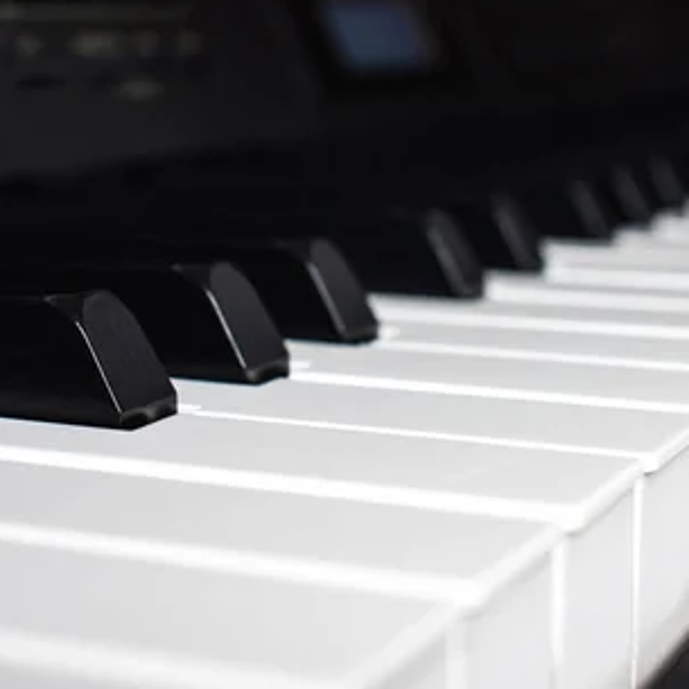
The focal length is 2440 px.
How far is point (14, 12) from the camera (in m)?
0.516
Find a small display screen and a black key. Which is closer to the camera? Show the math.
Small display screen: at (378, 32), depth ≈ 66.6 cm
Black key: at (371, 245), depth ≈ 46.7 cm
Depths: 46.7 < 66.6
Answer: black key
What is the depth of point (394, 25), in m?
0.676
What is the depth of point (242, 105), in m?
0.597
